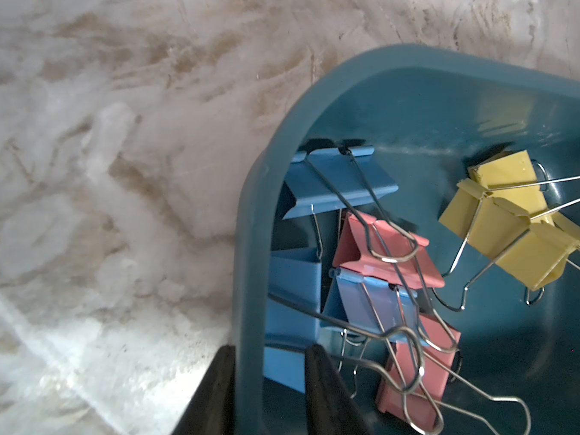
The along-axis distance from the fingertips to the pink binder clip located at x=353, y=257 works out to 0.04 m.
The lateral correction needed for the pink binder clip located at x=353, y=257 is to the right.
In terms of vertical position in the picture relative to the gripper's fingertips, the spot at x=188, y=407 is further down.
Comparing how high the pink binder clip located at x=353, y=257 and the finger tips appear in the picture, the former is higher.
